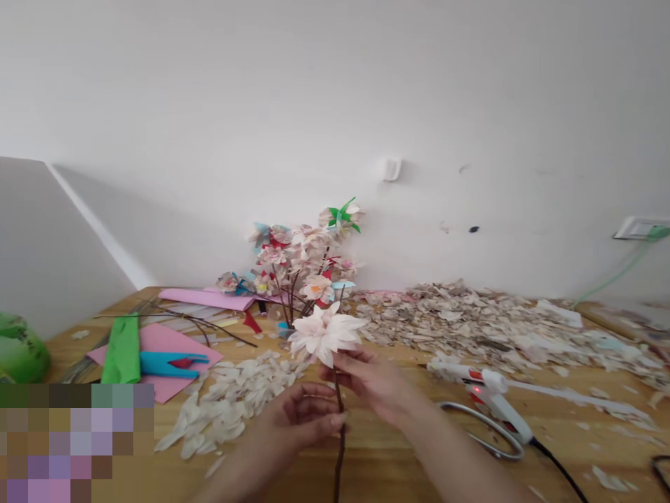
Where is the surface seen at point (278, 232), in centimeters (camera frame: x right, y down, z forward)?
(-13.5, -6.1, 51.8)

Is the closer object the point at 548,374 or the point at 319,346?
the point at 319,346

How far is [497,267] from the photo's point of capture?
2.111 ft

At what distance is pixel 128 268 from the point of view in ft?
1.901

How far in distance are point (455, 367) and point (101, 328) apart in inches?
25.90

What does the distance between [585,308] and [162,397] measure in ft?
3.248

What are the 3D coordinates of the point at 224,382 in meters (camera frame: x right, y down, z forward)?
(-0.173, 0.270, 0.332)

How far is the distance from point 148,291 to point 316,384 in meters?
0.606

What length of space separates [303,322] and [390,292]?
430 millimetres

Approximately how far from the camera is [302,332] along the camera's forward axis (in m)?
0.254

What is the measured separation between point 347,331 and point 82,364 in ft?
1.549

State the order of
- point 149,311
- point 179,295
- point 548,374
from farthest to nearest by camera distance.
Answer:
point 179,295, point 149,311, point 548,374

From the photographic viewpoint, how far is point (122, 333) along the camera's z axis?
39.5 centimetres

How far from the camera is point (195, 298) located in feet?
1.787

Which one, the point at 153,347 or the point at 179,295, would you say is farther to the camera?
the point at 179,295

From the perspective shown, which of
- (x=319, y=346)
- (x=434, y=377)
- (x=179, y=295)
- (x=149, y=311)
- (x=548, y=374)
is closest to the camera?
(x=319, y=346)

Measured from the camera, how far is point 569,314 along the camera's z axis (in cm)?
62.0

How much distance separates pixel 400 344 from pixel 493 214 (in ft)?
1.508

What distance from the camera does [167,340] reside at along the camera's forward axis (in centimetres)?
40.3

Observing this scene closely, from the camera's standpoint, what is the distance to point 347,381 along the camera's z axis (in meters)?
0.276

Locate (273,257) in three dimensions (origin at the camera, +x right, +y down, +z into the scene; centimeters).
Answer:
(-14.0, 1.8, 48.8)

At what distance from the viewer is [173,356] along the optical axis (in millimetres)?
350
